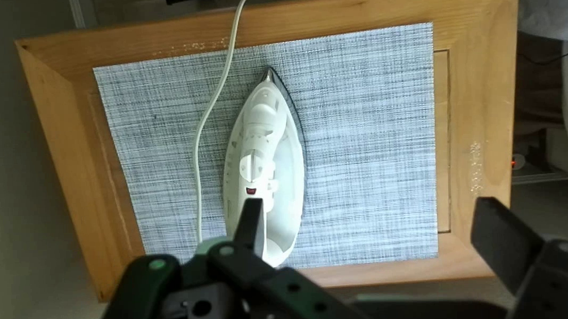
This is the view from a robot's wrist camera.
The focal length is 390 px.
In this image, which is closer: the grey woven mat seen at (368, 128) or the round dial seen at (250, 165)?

round dial

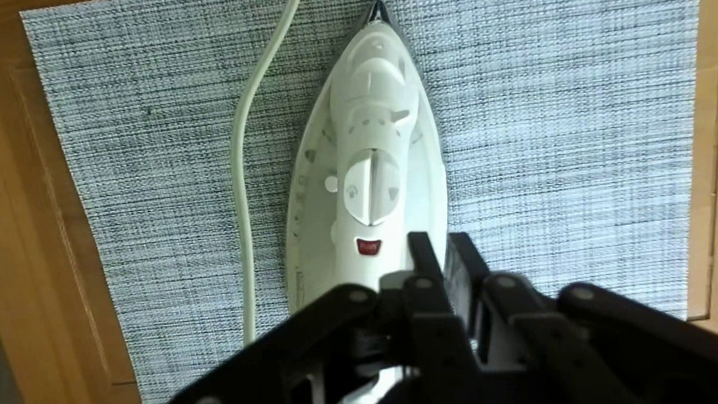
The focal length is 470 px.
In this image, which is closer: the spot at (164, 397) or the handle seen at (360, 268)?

handle seen at (360, 268)

